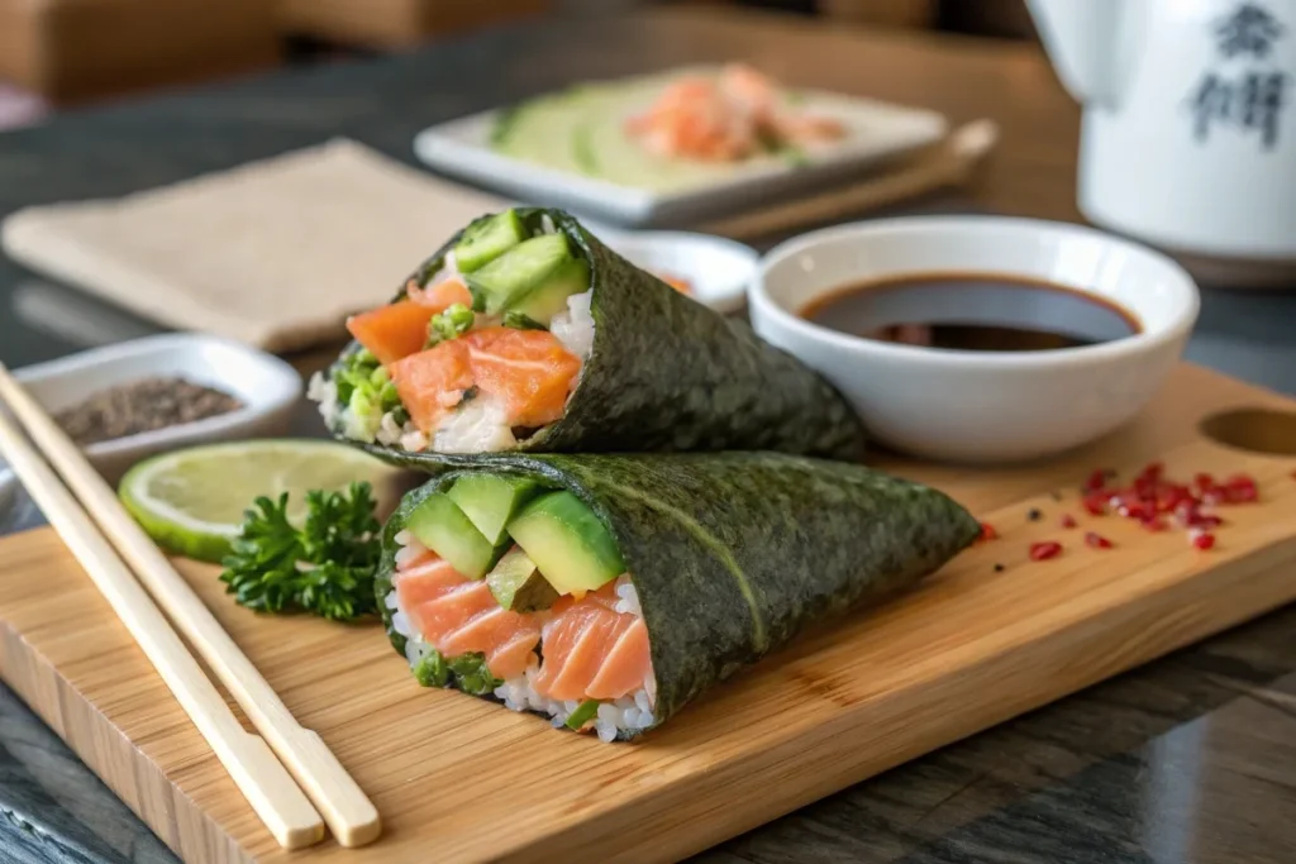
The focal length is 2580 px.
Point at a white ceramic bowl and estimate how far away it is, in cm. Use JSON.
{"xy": [982, 380], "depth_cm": 53.9}
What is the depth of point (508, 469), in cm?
47.3
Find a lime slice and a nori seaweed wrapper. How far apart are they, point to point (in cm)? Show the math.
Lime slice: pixel (234, 481), depth: about 54.4 cm
Nori seaweed wrapper: pixel (734, 545), depth: about 47.6 cm
Difference across the image: about 10.4 cm
Depth difference = 54.4 - 47.6 = 6.8 cm
Distance = sqrt(difference across the image^2 + depth difference^2) = sqrt(10.4^2 + 6.8^2) = 12.4 cm
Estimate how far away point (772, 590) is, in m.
0.476
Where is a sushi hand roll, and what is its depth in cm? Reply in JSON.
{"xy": [641, 572], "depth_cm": 45.9}
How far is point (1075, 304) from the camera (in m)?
0.594
